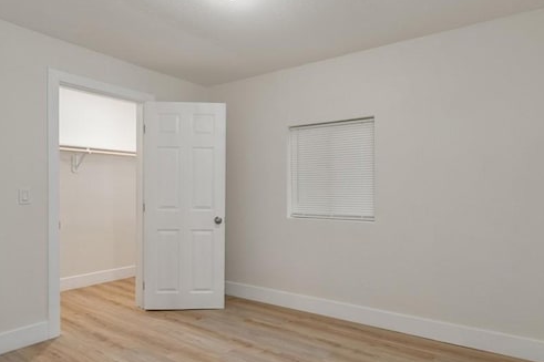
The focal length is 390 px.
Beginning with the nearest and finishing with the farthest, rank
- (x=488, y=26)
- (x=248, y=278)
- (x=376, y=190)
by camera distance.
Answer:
(x=488, y=26)
(x=376, y=190)
(x=248, y=278)

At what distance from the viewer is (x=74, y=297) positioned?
446cm

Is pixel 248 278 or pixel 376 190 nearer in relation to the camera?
pixel 376 190

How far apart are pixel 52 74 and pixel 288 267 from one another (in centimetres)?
283

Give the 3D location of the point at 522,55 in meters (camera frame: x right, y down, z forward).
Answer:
(1.83, -0.92, 2.77)

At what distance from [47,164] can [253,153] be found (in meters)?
2.03

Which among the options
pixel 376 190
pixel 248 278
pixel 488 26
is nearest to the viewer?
pixel 488 26

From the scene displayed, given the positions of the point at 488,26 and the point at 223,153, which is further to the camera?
the point at 223,153

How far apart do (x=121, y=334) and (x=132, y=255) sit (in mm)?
2423

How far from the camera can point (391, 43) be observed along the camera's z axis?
11.1ft

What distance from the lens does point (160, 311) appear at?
392 centimetres

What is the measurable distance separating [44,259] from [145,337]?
105 centimetres

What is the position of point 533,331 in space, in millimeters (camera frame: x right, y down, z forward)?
(1866, 1074, 2714)

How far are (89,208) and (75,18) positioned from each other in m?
2.85

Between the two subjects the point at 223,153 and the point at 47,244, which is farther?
the point at 223,153

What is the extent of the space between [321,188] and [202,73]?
1849 mm

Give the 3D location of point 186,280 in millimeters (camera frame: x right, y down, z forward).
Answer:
(-878, 1028, 4011)

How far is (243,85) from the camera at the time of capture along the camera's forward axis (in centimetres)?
452

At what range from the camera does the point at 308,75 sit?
395cm

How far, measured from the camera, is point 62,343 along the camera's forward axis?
310 cm

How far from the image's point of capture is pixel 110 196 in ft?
17.6

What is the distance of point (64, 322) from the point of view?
141 inches

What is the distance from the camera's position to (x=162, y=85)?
4319 mm
